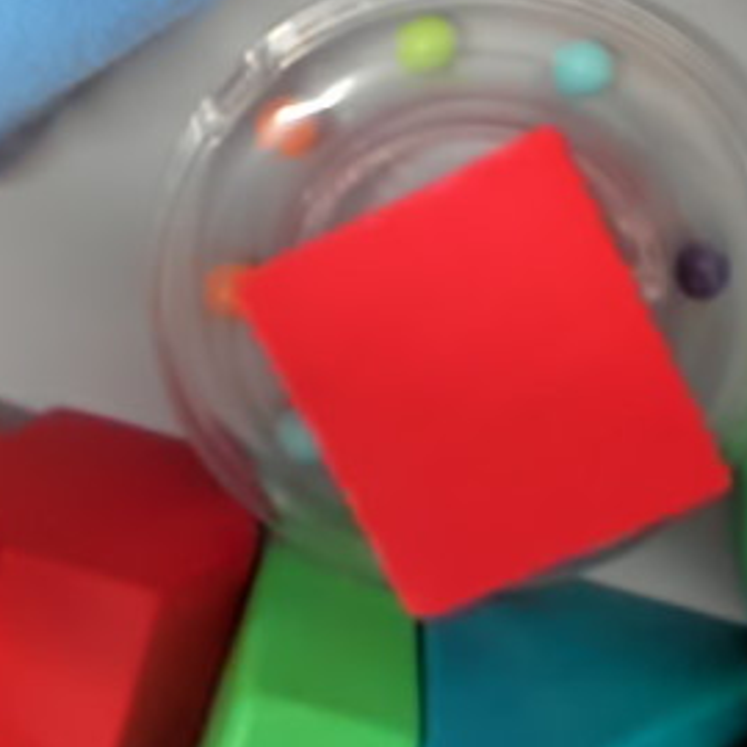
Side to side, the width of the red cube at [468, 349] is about 39 mm.
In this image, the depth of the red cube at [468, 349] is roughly 155 mm.
